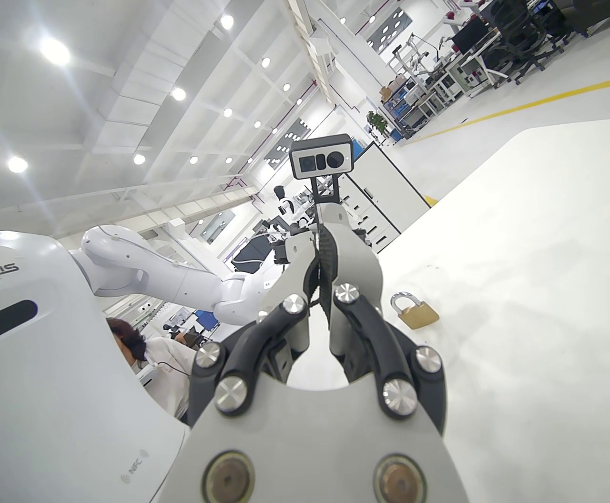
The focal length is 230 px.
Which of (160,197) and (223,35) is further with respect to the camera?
(160,197)

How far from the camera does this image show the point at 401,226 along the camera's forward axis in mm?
2343

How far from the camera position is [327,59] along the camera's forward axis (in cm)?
532.6

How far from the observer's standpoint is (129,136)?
3405mm

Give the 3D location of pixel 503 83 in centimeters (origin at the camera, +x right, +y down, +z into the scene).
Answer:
(330.2, -264.3, 344.9)

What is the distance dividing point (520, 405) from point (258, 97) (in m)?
6.310

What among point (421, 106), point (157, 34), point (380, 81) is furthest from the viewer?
point (421, 106)

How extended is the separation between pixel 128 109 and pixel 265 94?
322.2 cm

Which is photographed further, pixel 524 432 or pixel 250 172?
pixel 250 172

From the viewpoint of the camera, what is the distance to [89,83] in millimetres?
2494

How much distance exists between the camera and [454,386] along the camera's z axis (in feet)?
0.736

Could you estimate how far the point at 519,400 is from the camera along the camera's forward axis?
6.70 inches

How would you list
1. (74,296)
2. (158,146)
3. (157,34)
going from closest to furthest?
1. (74,296)
2. (157,34)
3. (158,146)

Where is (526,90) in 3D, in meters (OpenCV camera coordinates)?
(2.671, -1.829, 2.460)

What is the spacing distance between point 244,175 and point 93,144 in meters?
3.914

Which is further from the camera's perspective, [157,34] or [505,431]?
[157,34]

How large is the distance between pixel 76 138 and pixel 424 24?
25.767 ft

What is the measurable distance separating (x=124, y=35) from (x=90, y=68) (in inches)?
22.19

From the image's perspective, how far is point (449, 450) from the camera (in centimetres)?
18.3

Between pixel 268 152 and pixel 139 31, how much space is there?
4178 millimetres

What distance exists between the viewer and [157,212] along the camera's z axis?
5350 millimetres

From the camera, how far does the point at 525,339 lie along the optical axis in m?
0.201

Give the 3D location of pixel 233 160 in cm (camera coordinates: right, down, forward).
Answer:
(-208.6, -235.4, 645.2)
